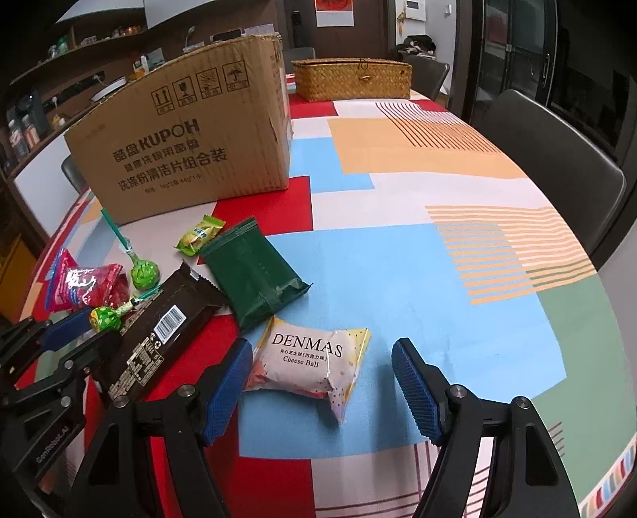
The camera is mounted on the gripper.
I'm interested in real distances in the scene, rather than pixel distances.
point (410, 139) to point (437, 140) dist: 4 centimetres.
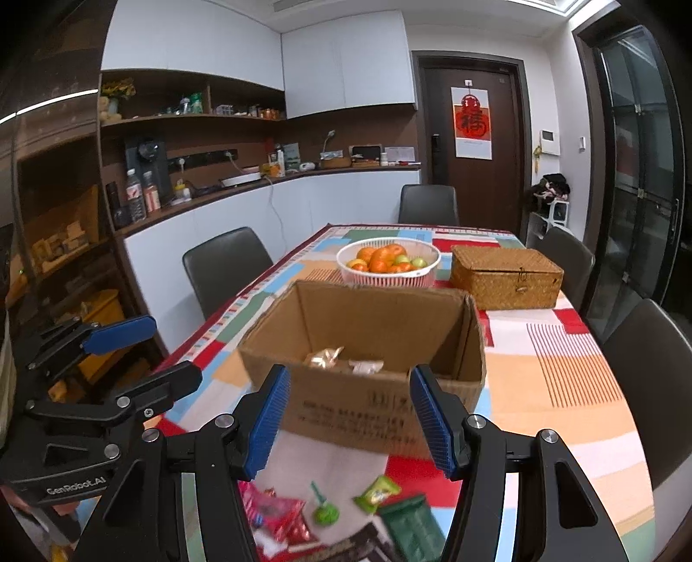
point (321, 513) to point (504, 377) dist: 32 centimetres.
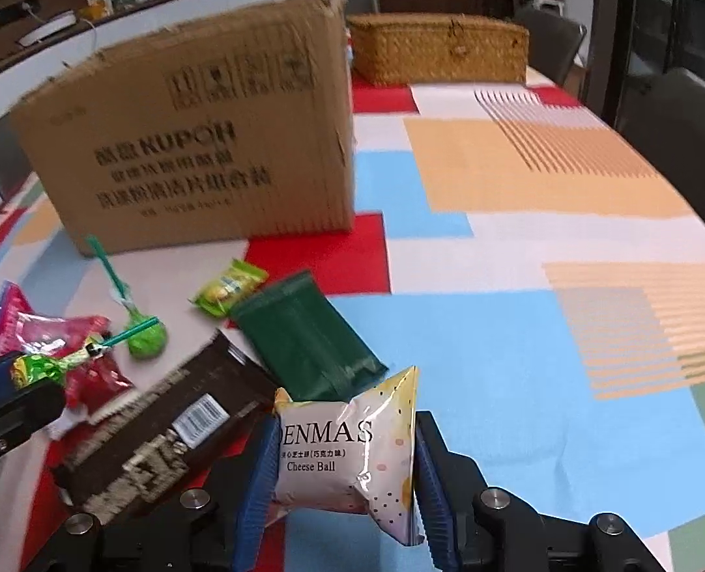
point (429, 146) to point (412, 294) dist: 20 centimetres.
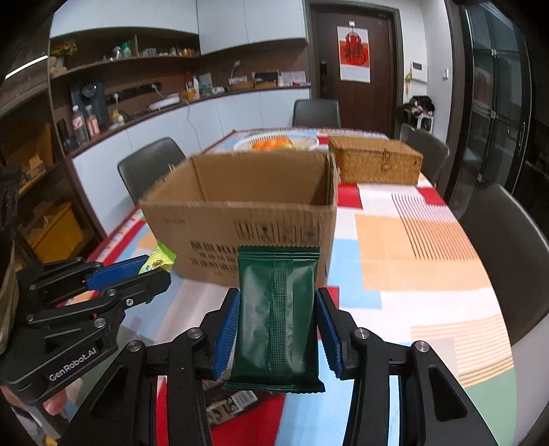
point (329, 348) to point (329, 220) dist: 12 centimetres.
